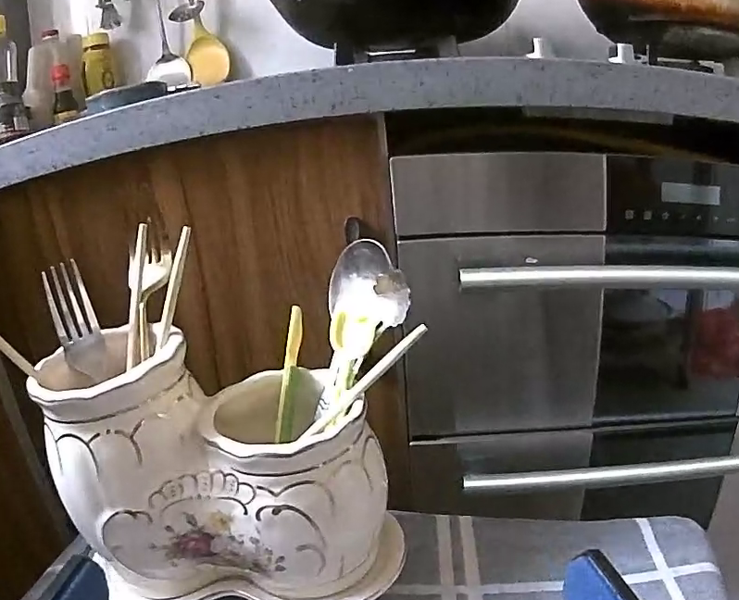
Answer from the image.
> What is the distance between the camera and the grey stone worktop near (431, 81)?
About 45.0 cm.
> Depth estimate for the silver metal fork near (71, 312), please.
About 28.1 cm.
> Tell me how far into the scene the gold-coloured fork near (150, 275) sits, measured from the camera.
About 30.1 cm.
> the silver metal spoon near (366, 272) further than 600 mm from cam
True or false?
False.
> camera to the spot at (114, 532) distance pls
About 23.9 cm.
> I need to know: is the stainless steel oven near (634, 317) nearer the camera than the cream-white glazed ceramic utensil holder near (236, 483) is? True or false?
False.
